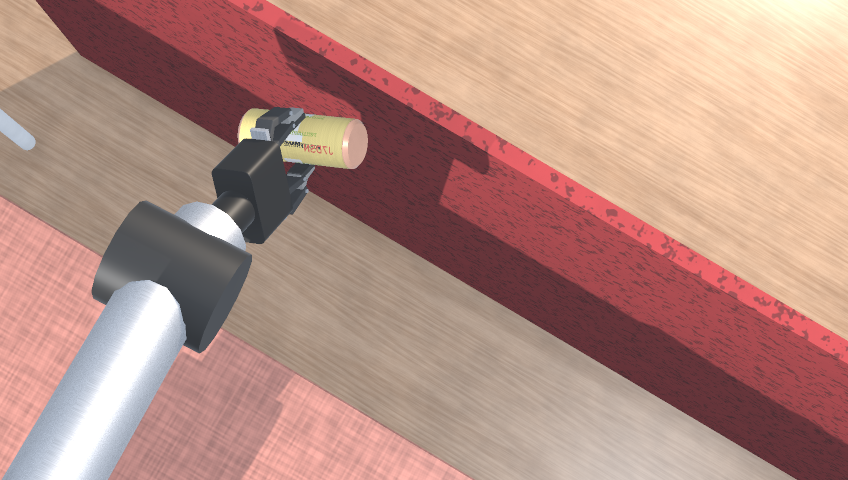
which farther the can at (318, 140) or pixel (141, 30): Pixel (141, 30).
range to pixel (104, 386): 4.8 feet.
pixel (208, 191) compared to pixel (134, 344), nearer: Pixel (134, 344).
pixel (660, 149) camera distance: 9.4 feet.
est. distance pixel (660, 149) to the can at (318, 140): 4.1 feet.
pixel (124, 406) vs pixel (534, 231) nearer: Pixel (124, 406).
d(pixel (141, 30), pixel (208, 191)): 2.2 feet.
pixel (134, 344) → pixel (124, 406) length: 0.2 feet.
